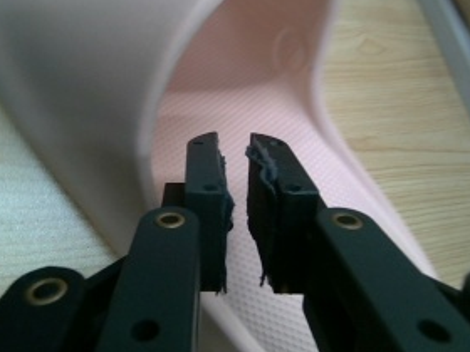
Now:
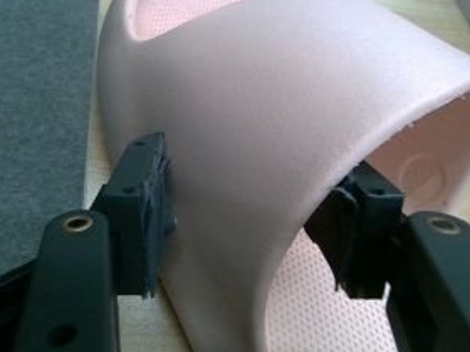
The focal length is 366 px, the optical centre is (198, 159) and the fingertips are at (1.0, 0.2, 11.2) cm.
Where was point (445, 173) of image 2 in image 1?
[307, 43]
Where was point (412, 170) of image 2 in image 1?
[282, 46]
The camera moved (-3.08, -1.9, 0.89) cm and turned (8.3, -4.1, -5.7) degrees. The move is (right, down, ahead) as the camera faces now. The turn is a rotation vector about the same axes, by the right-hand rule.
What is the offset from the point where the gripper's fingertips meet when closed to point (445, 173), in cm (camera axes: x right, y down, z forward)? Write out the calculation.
Same point in image 1: (307, 43)
Lens distortion: small
Corrected for the turn = (307, 43) rotated by (-8.3, 4.1, 5.7) degrees = (340, 109)
Disparity in x = 340 - 445 = -105 px
Pixels from centre = 340 - 198 = 142 px
Depth = (focal length · move right - pixels from centre · move ahead) / disparity = (366 · (-3.08) - 142 · 0.89) / (-105) = (-1127.28 - 126.38) / (-105) = -1253.66 / (-105) = 11.9 cm
Right of the camera = (x - centre x) · depth / focal length = (445 - 198) · 11.9 / 366 = 8.0 cm
Down from the camera = (y - centre y) · depth / focal length = (173 - 159) · 11.9 / 366 = 0.5 cm
From the fingertips = (right, down, depth) - fingertips = (8.0, 0.5, 11.9) - (1.0, 0.2, 11.2) = (7.0, 0.3, 0.7) cm
Between the fingers? no
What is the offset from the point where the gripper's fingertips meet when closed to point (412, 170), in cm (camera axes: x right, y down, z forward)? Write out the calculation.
Same point in image 1: (282, 46)
Lens distortion: small
Corrected for the turn = (282, 46) rotated by (-8.3, 4.1, 5.7) degrees = (315, 110)
Disparity in x = 315 - 412 = -97 px
Pixels from centre = 315 - 198 = 117 px
Depth = (focal length · move right - pixels from centre · move ahead) / disparity = (366 · (-3.08) - 117 · 0.89) / (-97) = (-1127.28 - 104.13) / (-97) = -1231.41 / (-97) = 12.7 cm
Right of the camera = (x - centre x) · depth / focal length = (412 - 198) · 12.7 / 366 = 7.4 cm
Down from the camera = (y - centre y) · depth / focal length = (170 - 159) · 12.7 / 366 = 0.4 cm
From the fingertips = (right, down, depth) - fingertips = (7.4, 0.4, 12.7) - (1.0, 0.2, 11.2) = (6.4, 0.2, 1.5) cm
Between the fingers? no
